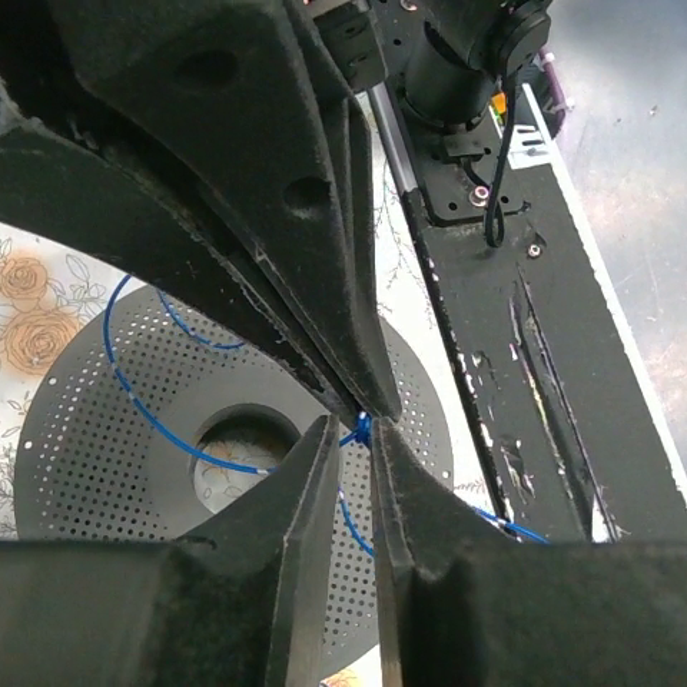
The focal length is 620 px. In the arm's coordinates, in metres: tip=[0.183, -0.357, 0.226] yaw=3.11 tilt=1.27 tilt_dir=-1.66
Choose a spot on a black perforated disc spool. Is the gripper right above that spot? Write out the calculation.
Black perforated disc spool: pixel (105, 475)
Spot straight below the gripper: (354, 428)
Error right in the image ~ -0.086 m
Error up in the image ~ 0.012 m (measured parallel to the ground, though from here the point appears below the landing spot)
Image right, in the arm's axes = (cos(yaw), sin(yaw)) = (cos(3.11), sin(3.11)) = (-1.000, 0.032)
Image up, in the arm's axes = (-sin(yaw), cos(yaw)) = (-0.032, -1.000)
Move = error right * image right + error up * image up = -0.086 * (-1.000, 0.032) + 0.012 * (-0.032, -1.000) = (0.086, -0.015) m
Target = tip + move = (0.183, -0.357) + (0.086, -0.015) = (0.269, -0.372) m
Length of the move = sqrt(0.086**2 + (-0.015)**2) = 0.087 m
Lined up (within 0.02 m)? 0.087 >= 0.02, so no
